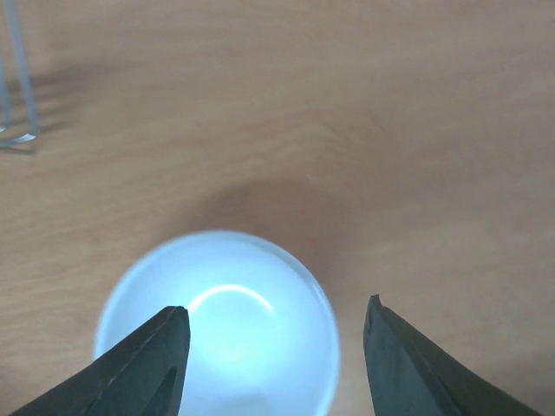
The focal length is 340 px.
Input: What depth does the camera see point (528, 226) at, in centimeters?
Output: 22.7 centimeters
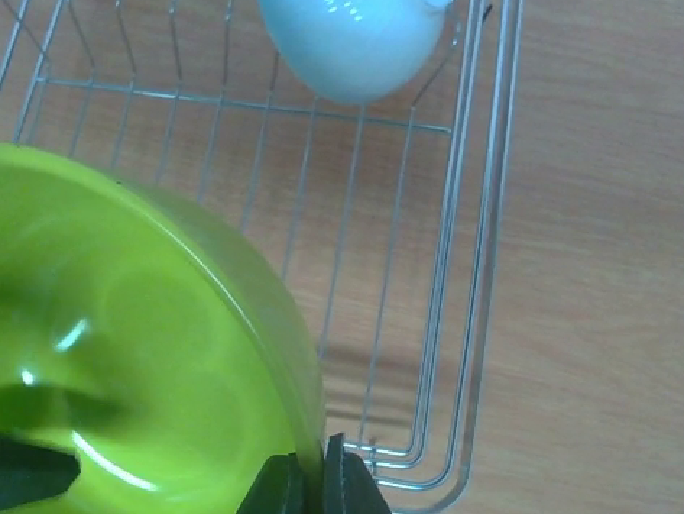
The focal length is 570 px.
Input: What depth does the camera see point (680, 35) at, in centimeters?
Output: 39.9 centimeters
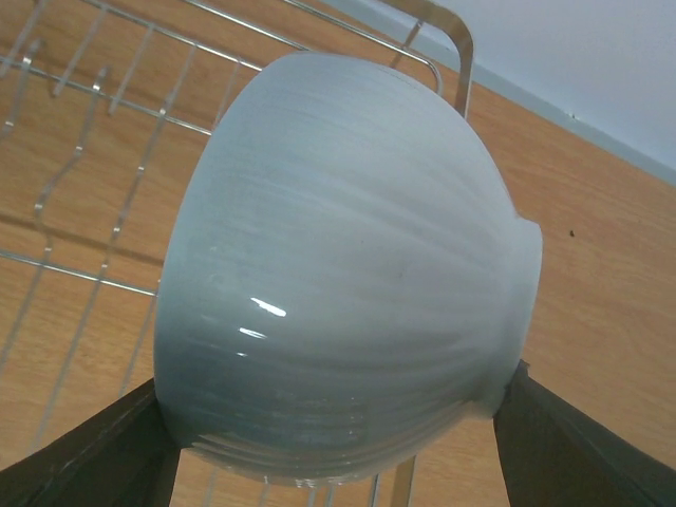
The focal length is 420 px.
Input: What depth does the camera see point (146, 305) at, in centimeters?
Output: 25.9 centimeters
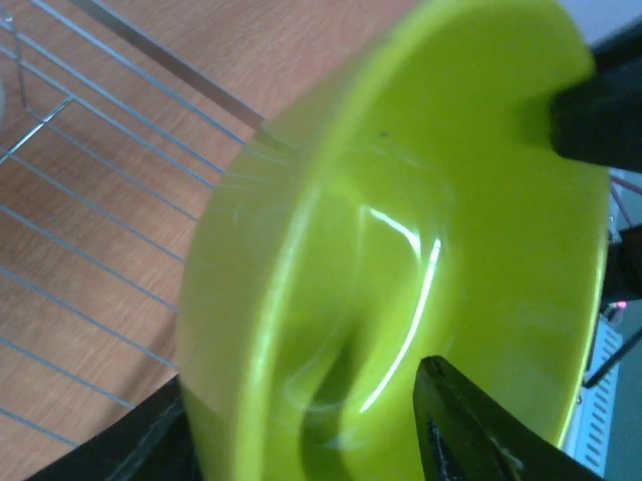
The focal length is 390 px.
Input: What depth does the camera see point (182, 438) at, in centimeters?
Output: 6.7 centimeters
